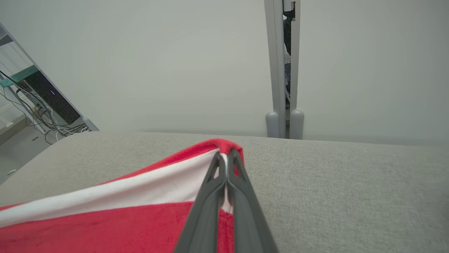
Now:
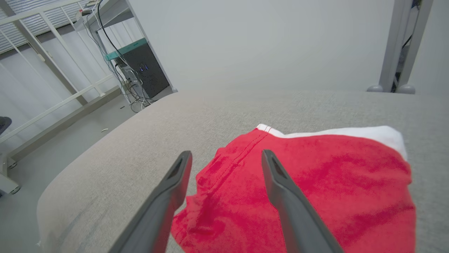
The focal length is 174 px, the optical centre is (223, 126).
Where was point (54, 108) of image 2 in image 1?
out of view
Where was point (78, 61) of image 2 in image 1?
out of view
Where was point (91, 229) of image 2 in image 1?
out of view
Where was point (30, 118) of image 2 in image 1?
out of view
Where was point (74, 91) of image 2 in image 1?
out of view
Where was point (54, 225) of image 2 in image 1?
out of view
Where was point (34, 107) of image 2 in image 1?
out of view
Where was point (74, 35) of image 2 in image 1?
out of view
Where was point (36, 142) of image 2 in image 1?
out of view
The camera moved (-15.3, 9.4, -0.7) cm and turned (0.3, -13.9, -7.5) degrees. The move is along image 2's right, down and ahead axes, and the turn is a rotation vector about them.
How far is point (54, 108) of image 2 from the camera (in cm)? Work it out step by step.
Match in image 1: out of view, so can't triangulate
Depth ~ 147.8 cm
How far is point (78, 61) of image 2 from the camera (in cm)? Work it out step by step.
Match in image 1: out of view, so can't triangulate
Depth ~ 146.3 cm
